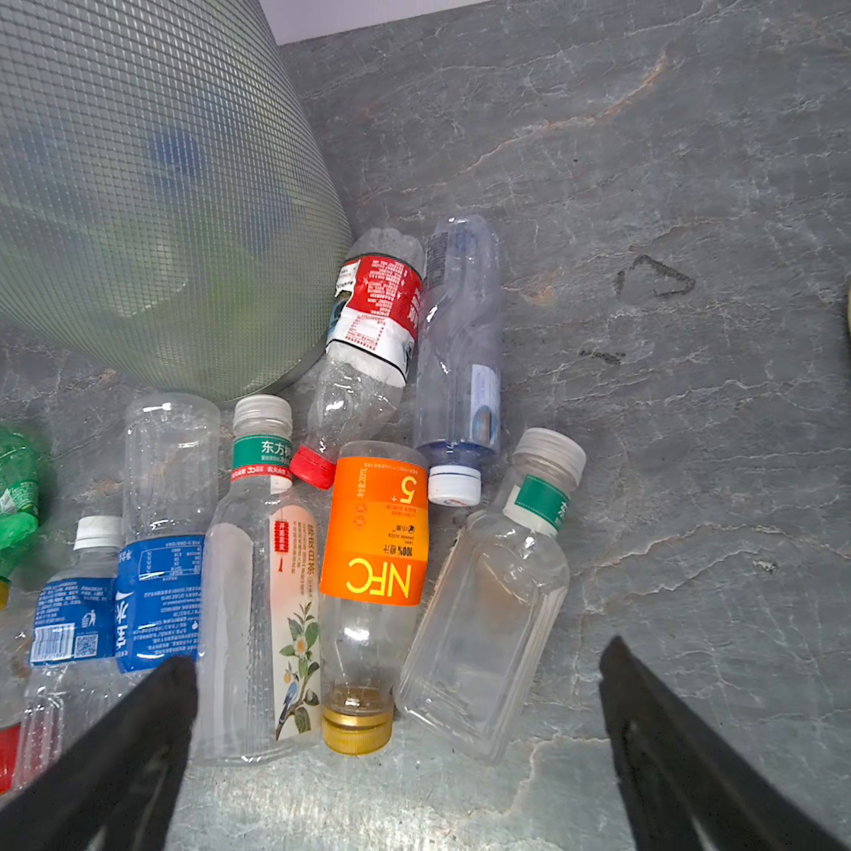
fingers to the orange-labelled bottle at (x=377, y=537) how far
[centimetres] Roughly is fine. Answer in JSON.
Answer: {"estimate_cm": 18}
